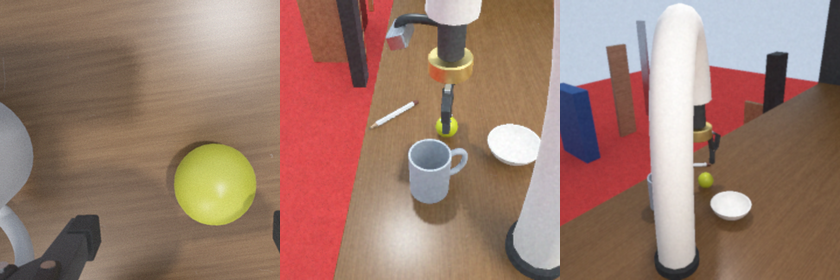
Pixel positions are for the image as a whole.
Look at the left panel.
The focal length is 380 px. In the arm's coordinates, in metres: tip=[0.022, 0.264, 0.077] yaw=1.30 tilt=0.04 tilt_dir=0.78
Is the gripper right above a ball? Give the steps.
Ball: pixel (215, 184)
Going straight down, the gripper lands at: (182, 196)
Error right in the image ≈ 0.015 m
Error up in the image ≈ 0.009 m
Image right, in the arm's axes = (cos(yaw), sin(yaw)) = (cos(1.30), sin(1.30)) = (0.267, 0.964)
Image up, in the arm's axes = (-sin(yaw), cos(yaw)) = (-0.964, 0.267)
Move = error right × image right + error up × image up = 0.015 × (0.267, 0.964) + 0.009 × (-0.964, 0.267) = (-0.005, 0.017) m
Goal = tip + move = (0.022, 0.264) + (-0.005, 0.017) = (0.017, 0.281) m
Distance to move = √((-0.005)² + 0.017²) = 0.018 m
Lined up (within 0.02 m)? 0.018 < 0.02, so yes
